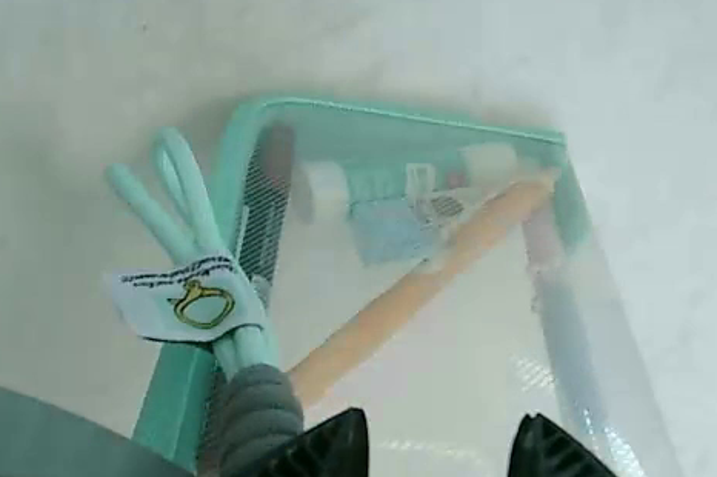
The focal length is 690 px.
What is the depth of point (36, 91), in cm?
24.5
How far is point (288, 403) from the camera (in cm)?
13.9
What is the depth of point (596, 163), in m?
0.28
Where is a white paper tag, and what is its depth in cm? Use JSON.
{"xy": [200, 300], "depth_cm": 15.2}
